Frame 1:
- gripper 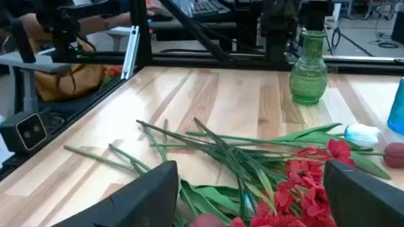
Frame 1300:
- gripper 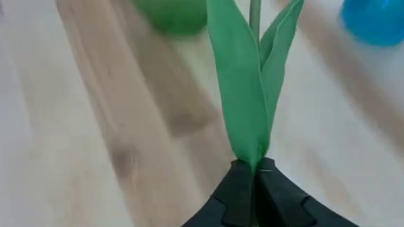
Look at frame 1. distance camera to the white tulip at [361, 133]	14.5 in
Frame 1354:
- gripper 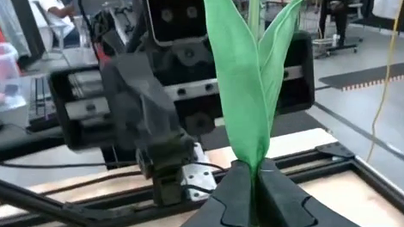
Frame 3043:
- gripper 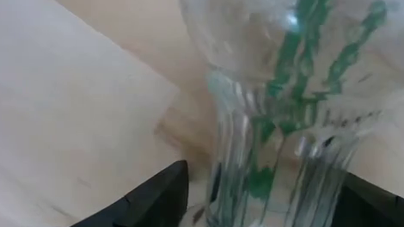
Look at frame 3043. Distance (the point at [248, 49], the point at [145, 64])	1.5 in
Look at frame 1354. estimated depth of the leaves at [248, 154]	4.0 in
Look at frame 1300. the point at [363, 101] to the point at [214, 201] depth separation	5.0 in
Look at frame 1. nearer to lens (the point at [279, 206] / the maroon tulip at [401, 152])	the point at [279, 206]
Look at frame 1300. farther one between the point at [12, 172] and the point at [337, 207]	the point at [12, 172]
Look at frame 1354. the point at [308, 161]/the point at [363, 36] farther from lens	the point at [363, 36]
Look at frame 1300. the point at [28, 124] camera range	8.4 in
